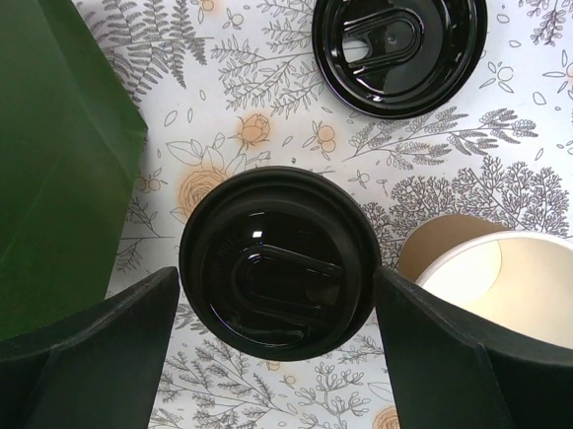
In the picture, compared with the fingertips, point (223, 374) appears lower.
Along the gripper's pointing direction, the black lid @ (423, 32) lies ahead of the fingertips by 13.7 centimeters.
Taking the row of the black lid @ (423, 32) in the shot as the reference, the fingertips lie below it.
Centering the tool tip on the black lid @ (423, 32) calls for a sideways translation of 8.1 centimeters right.
